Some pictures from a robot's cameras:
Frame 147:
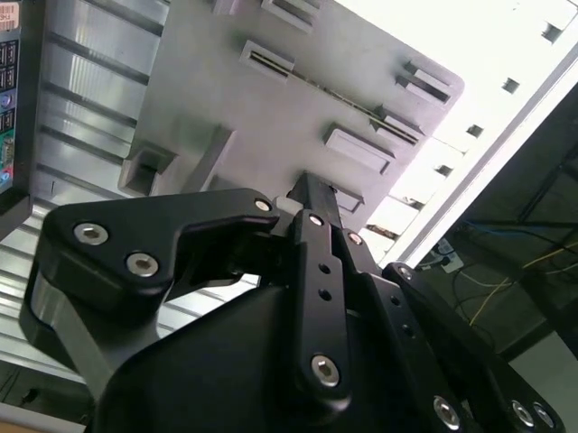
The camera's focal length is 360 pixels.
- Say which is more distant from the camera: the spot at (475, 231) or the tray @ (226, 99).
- the spot at (475, 231)
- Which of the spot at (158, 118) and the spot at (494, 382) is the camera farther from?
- the spot at (158, 118)
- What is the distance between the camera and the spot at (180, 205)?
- around 9.7 centimetres
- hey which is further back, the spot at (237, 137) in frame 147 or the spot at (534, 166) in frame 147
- the spot at (534, 166) in frame 147
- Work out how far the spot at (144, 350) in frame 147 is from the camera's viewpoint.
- around 6.2 centimetres
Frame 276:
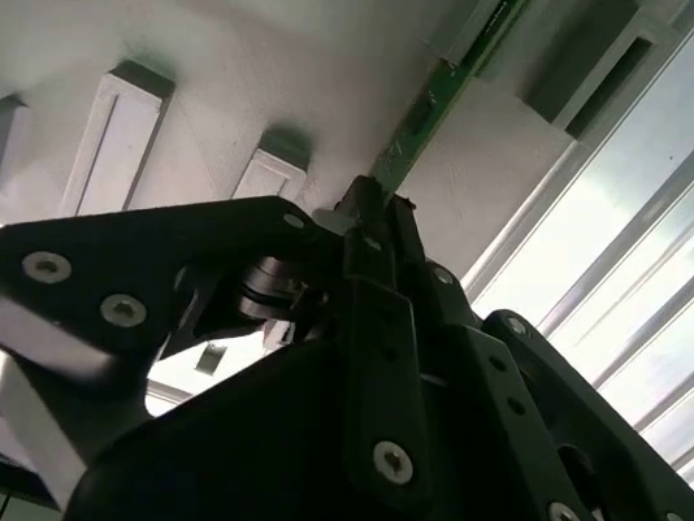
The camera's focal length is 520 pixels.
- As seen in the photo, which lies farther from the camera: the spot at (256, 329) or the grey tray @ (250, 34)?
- the grey tray @ (250, 34)
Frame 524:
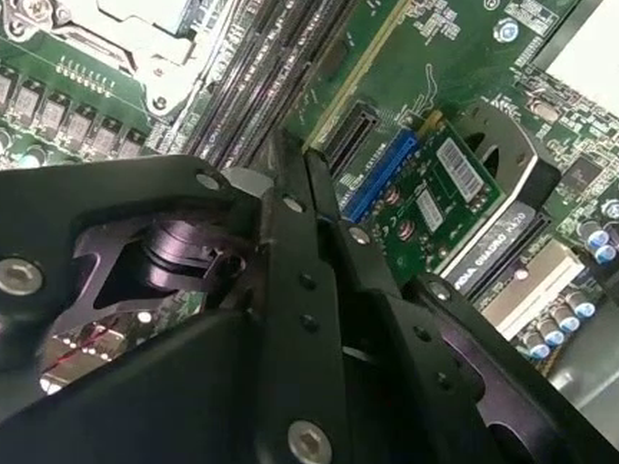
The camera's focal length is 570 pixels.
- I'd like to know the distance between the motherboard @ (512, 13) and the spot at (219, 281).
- around 14.4 centimetres
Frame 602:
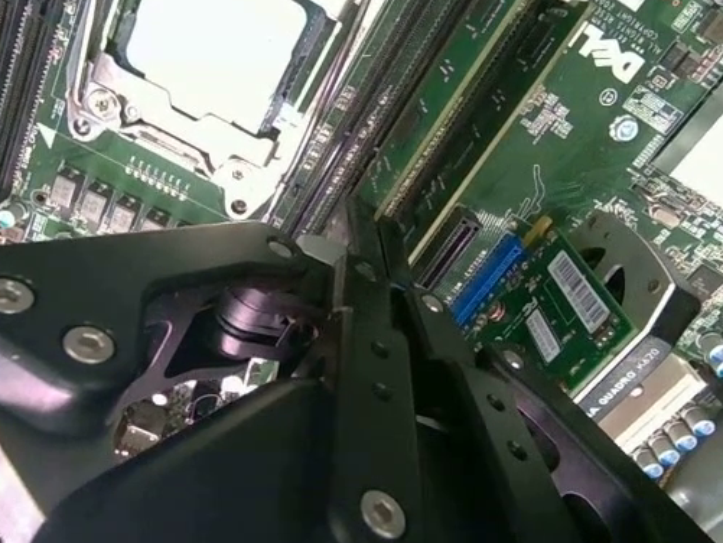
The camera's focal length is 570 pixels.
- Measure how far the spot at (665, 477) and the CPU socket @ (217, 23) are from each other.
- around 24.5 centimetres
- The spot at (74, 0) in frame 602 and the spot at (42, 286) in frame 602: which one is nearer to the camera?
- the spot at (42, 286) in frame 602
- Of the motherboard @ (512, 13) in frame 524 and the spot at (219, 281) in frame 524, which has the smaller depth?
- the spot at (219, 281) in frame 524
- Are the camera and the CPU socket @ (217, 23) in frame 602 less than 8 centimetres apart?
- nope
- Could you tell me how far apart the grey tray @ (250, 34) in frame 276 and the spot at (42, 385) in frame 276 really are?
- around 11.4 centimetres
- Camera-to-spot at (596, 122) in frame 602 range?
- around 17.9 centimetres
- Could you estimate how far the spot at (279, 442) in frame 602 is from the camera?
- around 7.7 centimetres
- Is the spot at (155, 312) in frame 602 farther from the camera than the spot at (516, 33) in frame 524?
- nope
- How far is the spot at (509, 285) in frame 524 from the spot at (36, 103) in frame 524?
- around 20.5 centimetres
